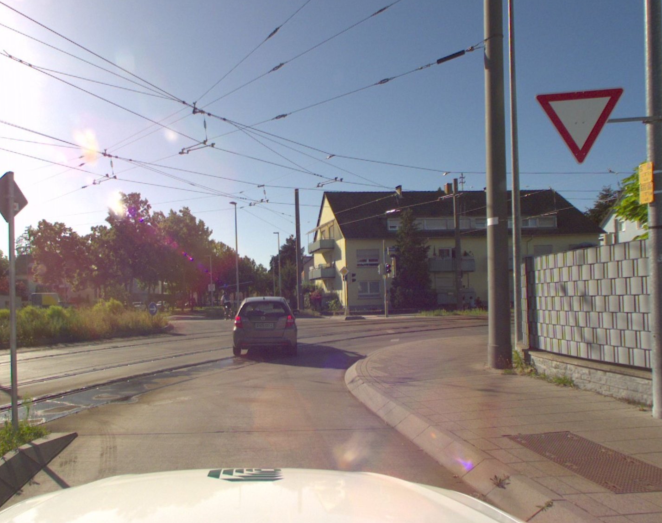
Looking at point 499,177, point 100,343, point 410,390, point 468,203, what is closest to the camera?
point 410,390

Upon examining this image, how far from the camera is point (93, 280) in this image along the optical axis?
59067 millimetres

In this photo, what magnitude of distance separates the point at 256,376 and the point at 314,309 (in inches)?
1232

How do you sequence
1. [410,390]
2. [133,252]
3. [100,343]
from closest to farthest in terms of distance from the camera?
[410,390] < [100,343] < [133,252]

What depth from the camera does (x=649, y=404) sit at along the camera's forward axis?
5398 mm

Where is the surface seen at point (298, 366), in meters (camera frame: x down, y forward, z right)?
(2.28, 9.80, -0.78)

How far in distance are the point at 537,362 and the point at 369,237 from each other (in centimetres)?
3416

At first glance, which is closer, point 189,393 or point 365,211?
point 189,393

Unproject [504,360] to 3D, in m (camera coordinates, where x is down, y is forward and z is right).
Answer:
(1.63, 8.01, 2.72)

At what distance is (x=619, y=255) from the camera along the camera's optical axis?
608 cm

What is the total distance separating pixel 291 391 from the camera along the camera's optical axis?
7197mm

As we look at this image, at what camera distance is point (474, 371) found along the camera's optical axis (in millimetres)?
7827

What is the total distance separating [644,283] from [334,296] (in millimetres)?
38116

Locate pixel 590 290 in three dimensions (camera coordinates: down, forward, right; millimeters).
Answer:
(398, 6474, 3153)

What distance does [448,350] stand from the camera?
10775mm

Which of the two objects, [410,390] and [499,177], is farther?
[499,177]

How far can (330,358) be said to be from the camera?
10965mm

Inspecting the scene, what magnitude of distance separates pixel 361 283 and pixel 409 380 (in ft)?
112

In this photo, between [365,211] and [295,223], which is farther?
[365,211]

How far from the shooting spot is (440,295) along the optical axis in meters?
41.7

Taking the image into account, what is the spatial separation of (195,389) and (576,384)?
5479 millimetres

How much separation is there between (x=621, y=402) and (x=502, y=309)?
2529mm

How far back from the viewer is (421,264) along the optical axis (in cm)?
3743
